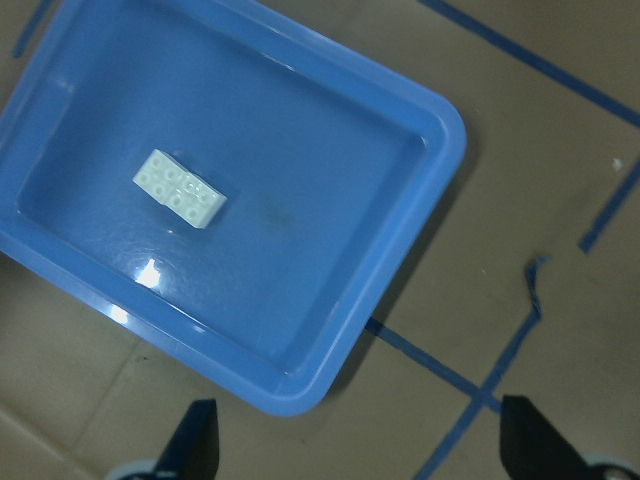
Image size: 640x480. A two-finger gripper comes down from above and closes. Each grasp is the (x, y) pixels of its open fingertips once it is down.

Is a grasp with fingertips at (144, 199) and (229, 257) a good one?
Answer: No

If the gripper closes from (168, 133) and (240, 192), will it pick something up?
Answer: No

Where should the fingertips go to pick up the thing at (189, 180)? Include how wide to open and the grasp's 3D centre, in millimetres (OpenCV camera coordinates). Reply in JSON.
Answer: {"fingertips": [[164, 218], [202, 162]], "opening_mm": 55, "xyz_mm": [-116, -38, 377]}

